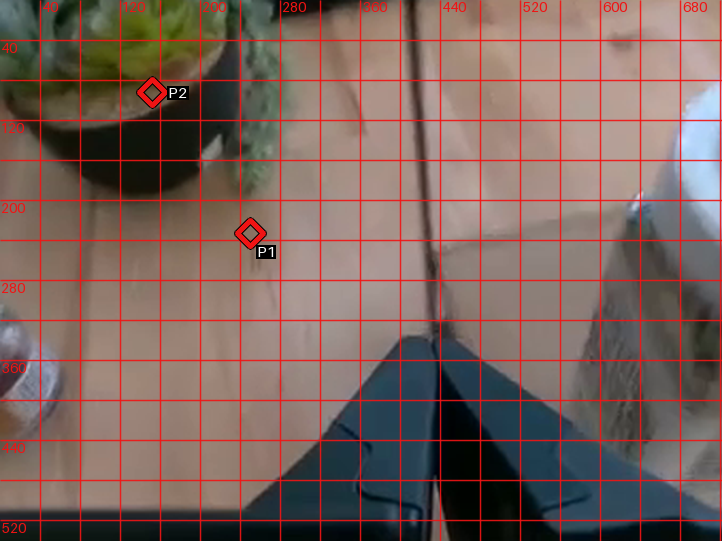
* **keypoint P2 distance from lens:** 27 cm.
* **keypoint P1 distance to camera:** 30 cm.
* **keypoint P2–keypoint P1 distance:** 7 cm.
